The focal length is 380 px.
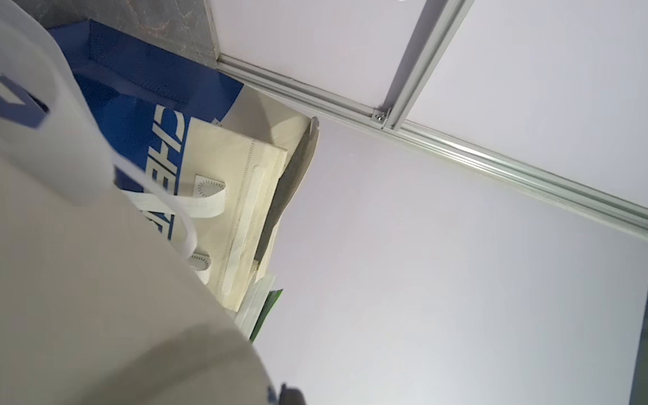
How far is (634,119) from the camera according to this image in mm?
637

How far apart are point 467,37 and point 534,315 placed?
0.50m

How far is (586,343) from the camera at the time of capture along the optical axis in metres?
0.78

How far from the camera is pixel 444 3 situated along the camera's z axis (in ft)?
1.80

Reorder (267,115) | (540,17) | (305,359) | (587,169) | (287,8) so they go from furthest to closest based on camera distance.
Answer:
1. (587,169)
2. (305,359)
3. (287,8)
4. (540,17)
5. (267,115)

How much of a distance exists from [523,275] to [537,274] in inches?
1.01

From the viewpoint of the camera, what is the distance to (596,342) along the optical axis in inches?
30.74

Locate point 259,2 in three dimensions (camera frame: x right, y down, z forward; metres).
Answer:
(-0.116, -0.328, 0.649)

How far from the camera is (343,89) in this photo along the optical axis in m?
0.79

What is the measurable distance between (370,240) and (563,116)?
14.41 inches

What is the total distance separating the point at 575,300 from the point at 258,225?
70.8cm

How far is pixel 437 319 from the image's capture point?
75.6 centimetres

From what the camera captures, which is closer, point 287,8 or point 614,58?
point 614,58

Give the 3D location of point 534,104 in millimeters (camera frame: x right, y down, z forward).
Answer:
(331, -148, 671)

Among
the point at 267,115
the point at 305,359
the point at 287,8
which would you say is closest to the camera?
the point at 267,115

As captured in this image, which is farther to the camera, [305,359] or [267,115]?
[305,359]

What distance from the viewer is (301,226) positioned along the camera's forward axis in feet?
2.51

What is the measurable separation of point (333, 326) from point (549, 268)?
428mm

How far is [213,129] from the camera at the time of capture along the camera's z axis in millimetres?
287

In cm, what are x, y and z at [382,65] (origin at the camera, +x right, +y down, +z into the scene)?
(9.8, -22.9, 70.0)

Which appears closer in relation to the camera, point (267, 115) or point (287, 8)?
point (267, 115)

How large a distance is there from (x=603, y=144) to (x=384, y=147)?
13.91 inches

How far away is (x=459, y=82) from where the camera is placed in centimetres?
67.7
